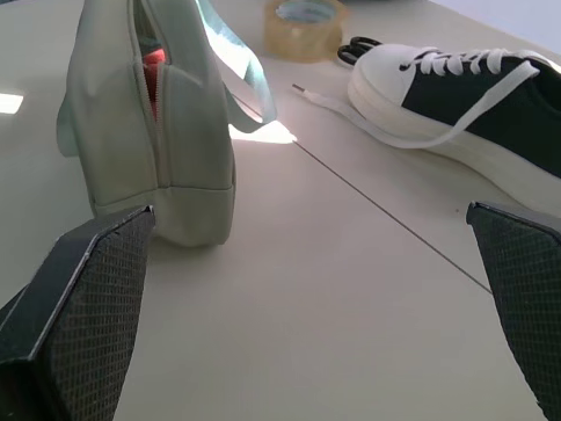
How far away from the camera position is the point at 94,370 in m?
0.07

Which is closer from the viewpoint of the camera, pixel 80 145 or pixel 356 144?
pixel 80 145

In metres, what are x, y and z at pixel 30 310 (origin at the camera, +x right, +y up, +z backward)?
(-0.033, -0.013, -0.060)

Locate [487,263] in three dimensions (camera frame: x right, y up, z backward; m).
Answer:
(0.044, -0.011, -0.099)

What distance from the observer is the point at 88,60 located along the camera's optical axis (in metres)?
0.29

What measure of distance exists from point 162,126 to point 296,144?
177mm

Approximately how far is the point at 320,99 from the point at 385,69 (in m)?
0.08

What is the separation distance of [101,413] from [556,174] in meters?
0.38

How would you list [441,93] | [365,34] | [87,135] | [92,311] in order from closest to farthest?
[92,311]
[87,135]
[441,93]
[365,34]

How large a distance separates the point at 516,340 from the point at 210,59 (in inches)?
10.29

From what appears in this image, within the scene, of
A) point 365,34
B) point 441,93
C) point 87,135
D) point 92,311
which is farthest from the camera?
point 365,34

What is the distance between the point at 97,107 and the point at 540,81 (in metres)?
0.32

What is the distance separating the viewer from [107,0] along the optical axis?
315 mm

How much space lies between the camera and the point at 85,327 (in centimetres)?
6.5

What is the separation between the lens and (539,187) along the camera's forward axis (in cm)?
37.2

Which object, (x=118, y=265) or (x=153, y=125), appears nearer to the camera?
(x=118, y=265)

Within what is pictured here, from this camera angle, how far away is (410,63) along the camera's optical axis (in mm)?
422

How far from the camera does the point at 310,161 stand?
42.6cm

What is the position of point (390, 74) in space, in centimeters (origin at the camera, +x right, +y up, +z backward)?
(10.4, 12.8, -43.2)

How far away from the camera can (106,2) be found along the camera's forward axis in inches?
12.34

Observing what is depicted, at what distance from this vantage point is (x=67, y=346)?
2.39 inches

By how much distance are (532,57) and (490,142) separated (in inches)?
2.76

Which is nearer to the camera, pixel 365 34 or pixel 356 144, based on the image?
pixel 356 144
